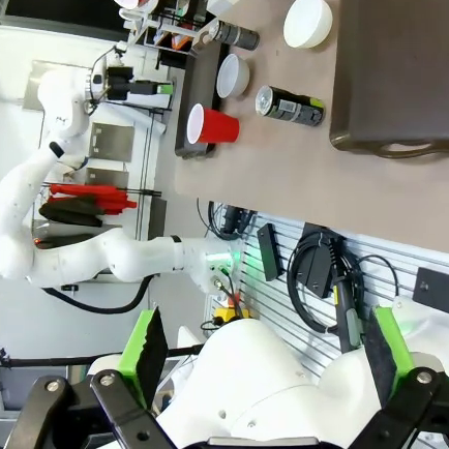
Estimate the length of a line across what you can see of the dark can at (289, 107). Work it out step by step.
Physical span ≈ 4.6 cm
Edges: (286, 120), (293, 94)
Span in the image = √((293 − 286)² + (120 − 94)²) = 27 px
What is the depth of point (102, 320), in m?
4.332
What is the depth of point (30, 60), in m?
3.575
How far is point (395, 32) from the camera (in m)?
0.501
